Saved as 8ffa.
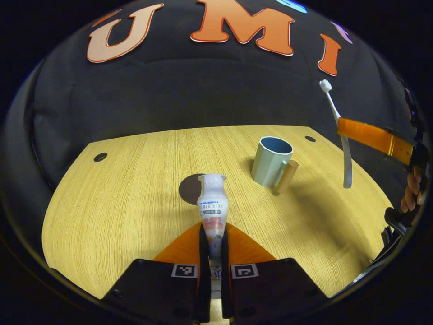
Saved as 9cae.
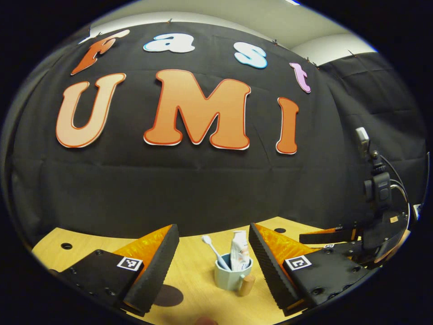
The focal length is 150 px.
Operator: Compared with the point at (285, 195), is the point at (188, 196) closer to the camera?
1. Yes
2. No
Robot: 1
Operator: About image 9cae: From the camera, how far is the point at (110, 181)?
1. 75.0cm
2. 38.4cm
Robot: 2
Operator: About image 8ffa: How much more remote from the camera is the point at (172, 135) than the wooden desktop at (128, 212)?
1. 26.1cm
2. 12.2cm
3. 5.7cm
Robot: 1
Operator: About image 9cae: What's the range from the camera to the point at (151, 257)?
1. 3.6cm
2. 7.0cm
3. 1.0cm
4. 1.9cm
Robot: 2
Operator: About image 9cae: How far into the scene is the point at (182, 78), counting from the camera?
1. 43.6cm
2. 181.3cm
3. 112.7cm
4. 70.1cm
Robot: 1
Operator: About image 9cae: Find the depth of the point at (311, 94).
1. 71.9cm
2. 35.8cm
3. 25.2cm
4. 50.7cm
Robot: 1
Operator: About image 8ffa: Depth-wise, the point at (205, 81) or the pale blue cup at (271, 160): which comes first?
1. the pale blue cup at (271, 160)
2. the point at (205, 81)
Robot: 1
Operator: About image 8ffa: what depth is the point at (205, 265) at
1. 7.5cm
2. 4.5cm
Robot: 1
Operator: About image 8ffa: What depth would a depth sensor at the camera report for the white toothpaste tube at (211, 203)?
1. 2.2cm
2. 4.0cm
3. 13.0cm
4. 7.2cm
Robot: 3
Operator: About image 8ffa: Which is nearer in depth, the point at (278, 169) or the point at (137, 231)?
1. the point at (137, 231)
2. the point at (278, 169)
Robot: 1
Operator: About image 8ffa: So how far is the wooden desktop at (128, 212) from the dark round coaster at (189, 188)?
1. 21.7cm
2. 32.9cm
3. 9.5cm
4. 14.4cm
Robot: 4
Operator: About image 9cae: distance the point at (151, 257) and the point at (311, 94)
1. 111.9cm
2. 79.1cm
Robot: 1
